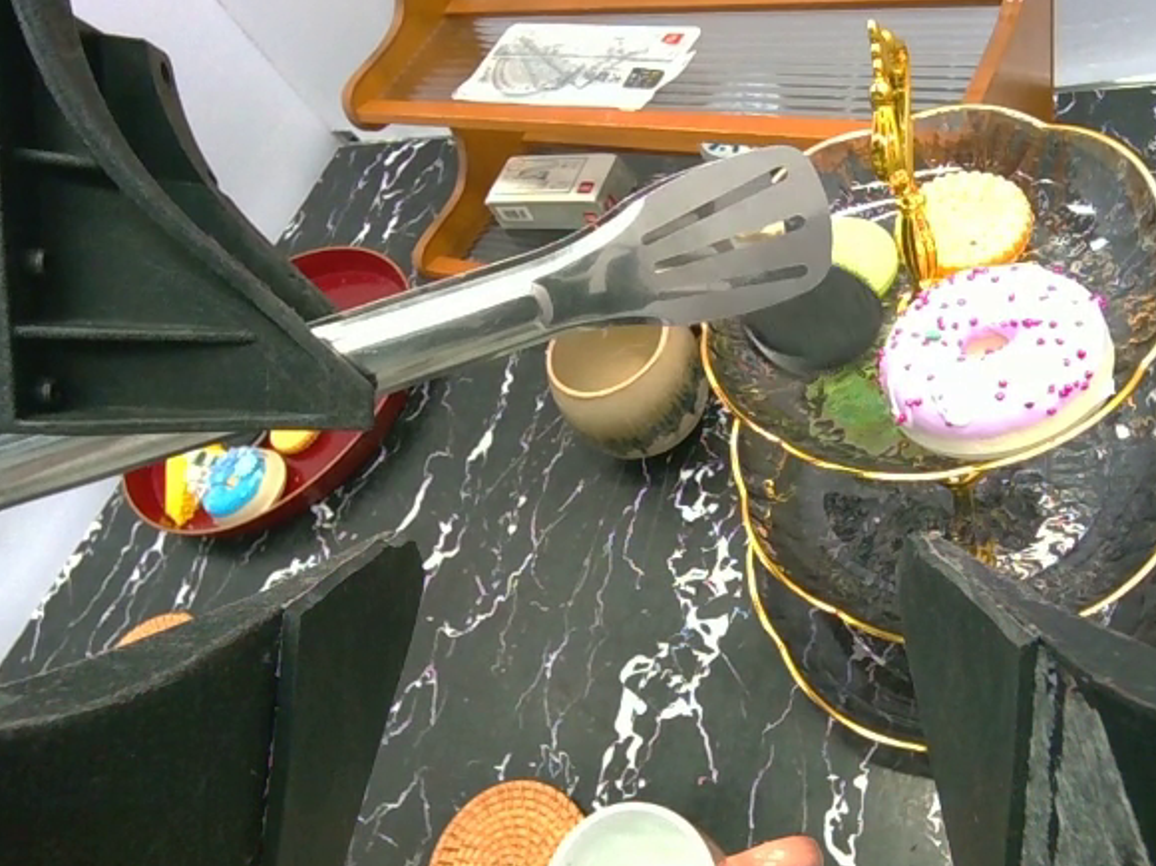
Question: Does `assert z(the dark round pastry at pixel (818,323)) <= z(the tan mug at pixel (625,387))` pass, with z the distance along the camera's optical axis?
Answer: Yes

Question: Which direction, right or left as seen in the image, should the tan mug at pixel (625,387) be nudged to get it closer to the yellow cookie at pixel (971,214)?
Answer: Right

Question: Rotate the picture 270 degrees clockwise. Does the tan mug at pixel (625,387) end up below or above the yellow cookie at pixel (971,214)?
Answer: Below

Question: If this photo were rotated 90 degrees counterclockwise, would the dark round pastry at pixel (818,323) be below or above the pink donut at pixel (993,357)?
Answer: Below

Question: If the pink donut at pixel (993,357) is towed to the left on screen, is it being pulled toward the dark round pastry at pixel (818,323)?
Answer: Yes

